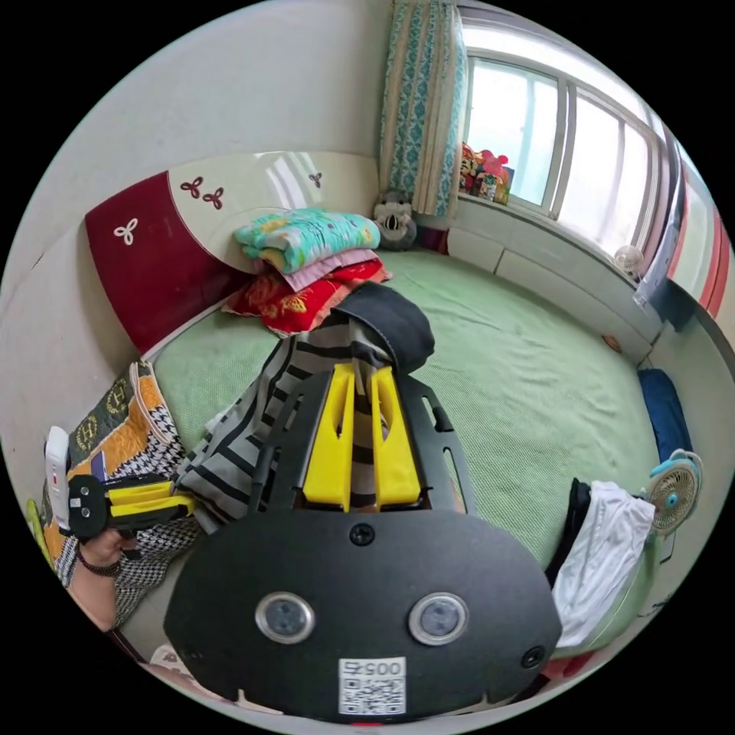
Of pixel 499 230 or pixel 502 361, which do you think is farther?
pixel 499 230

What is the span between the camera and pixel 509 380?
57.8cm

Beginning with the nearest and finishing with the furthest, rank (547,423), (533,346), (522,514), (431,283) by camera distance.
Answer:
(522,514) < (547,423) < (533,346) < (431,283)

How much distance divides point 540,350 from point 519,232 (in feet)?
2.660

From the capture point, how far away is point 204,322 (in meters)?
0.647

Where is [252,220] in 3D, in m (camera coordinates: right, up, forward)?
(-0.447, 0.590, 0.625)

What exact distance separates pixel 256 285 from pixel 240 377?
1.318ft

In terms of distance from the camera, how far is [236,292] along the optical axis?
0.713m

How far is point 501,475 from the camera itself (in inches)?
15.52

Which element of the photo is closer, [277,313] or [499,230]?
[277,313]

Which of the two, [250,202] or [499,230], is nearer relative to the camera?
[250,202]

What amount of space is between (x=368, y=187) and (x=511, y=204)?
93.2 centimetres

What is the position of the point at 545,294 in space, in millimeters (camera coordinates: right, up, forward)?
(1126, 512, 1031)

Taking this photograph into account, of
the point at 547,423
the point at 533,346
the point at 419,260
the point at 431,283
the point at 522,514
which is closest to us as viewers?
the point at 522,514

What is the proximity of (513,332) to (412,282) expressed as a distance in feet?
1.671

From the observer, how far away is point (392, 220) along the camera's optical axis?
1090 millimetres

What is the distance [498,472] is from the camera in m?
0.399

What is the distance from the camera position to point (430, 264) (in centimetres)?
112.6

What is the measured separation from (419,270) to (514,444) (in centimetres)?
95.1

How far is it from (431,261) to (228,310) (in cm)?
111.0

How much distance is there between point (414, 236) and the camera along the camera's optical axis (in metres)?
1.163

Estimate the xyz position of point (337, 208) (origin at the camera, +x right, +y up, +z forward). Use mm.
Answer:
(-170, 892, 943)

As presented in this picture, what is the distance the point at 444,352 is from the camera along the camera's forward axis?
2.078 feet
